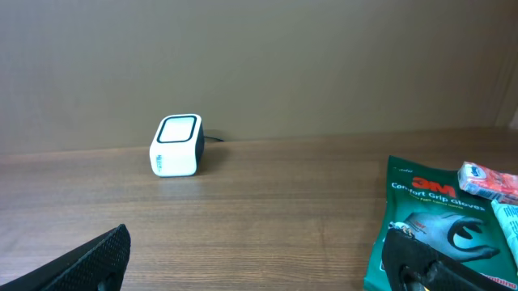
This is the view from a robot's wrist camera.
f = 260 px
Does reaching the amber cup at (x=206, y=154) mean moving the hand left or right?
Amber cup not visible.
